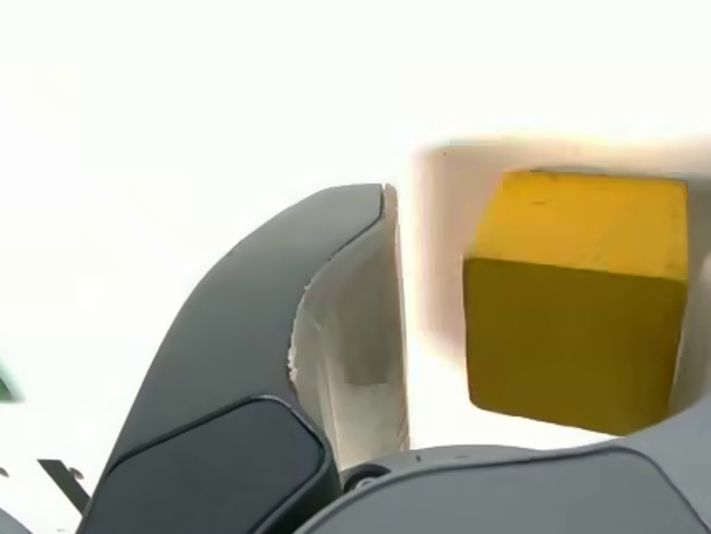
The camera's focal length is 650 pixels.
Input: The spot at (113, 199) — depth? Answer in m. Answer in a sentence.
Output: From the viewpoint of this photo, the spot at (113, 199) is 0.21 metres away.
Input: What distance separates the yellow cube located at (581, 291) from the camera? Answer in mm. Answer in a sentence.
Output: From where the picture was taken, the yellow cube located at (581, 291) is about 111 millimetres away.
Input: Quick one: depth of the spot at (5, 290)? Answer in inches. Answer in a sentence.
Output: The depth of the spot at (5, 290) is 10 inches.
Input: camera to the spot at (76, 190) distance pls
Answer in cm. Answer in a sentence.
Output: From the lens, the spot at (76, 190) is about 22 centimetres away.
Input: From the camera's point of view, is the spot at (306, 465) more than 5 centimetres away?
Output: yep
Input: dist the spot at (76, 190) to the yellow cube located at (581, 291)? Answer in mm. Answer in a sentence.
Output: The spot at (76, 190) and the yellow cube located at (581, 291) sit about 172 millimetres from each other.
